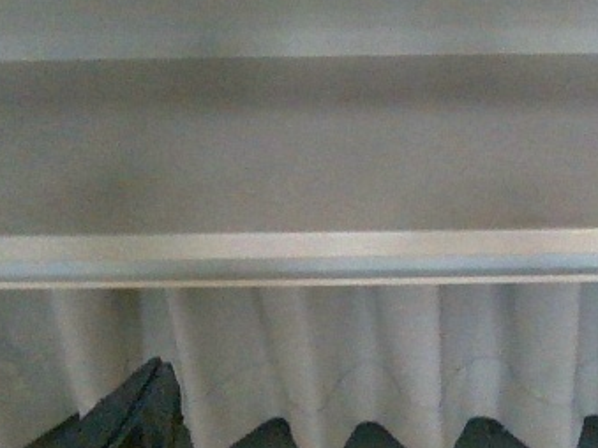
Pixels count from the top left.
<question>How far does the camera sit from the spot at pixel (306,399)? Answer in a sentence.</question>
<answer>From the lens, the spot at pixel (306,399) is about 79.6 cm away.</answer>
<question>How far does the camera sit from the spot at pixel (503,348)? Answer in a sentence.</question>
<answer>From the lens, the spot at pixel (503,348) is about 80.0 cm away.</answer>
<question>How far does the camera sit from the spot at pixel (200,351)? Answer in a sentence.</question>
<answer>From the lens, the spot at pixel (200,351) is about 81.3 cm away.</answer>
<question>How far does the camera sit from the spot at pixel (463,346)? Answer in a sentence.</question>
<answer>From the lens, the spot at pixel (463,346) is about 80.6 cm away.</answer>
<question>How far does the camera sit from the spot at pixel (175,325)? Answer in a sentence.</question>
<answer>From the lens, the spot at pixel (175,325) is about 79.2 cm away.</answer>
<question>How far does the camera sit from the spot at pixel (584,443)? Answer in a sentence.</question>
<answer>From the lens, the spot at pixel (584,443) is about 75.7 cm away.</answer>
